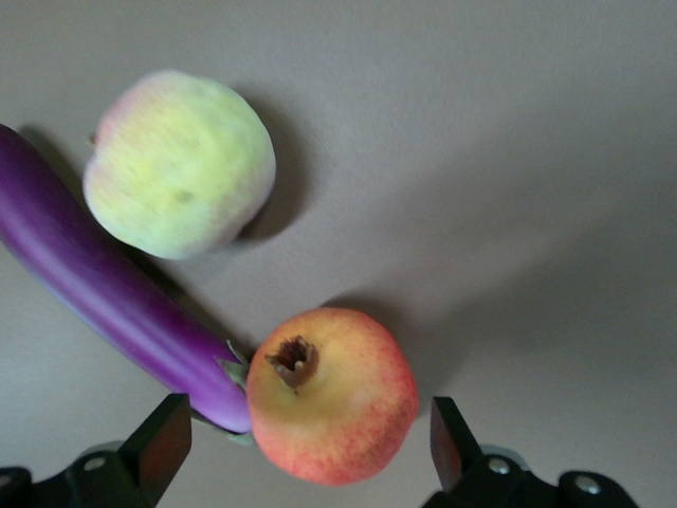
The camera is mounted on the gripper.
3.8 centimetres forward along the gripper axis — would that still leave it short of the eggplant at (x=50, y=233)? Yes.
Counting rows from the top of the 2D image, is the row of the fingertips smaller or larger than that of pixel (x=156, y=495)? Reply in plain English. The row number is smaller for the fingertips.
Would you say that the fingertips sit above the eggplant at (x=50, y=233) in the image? No.
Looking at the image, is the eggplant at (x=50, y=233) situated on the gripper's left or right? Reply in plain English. With respect to the fingers, the eggplant at (x=50, y=233) is located on the left.
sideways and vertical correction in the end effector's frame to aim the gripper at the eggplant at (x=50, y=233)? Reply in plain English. The alignment correction needed for the eggplant at (x=50, y=233) in the gripper's own frame is 14.0 centimetres to the left and 6.5 centimetres up.
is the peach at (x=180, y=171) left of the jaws Yes.
